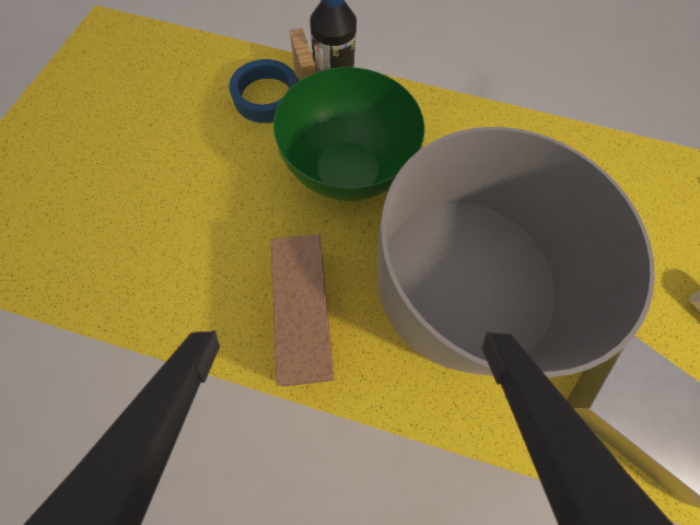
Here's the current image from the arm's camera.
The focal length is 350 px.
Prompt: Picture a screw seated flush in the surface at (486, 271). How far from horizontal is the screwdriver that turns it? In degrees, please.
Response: 90 degrees

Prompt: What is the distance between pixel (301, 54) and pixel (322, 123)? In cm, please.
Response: 10 centimeters

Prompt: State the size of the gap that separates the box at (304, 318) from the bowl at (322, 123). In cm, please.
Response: 5 centimeters

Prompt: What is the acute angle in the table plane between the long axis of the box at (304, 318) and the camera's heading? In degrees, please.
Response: 11 degrees

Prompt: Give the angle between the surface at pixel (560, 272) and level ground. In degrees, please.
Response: 83 degrees

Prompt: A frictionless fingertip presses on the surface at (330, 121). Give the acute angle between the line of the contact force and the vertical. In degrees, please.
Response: 50 degrees

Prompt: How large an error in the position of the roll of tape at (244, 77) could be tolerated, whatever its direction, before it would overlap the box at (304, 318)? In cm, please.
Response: 22 centimeters

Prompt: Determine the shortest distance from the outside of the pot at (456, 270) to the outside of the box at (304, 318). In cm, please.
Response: 6 centimeters

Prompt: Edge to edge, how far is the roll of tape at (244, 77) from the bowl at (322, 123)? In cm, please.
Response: 5 centimeters

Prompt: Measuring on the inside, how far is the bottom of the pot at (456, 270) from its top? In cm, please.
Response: 13 centimeters

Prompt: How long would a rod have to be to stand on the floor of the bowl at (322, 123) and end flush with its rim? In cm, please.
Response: 8 centimeters

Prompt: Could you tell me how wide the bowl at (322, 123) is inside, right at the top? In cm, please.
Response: 17 centimeters

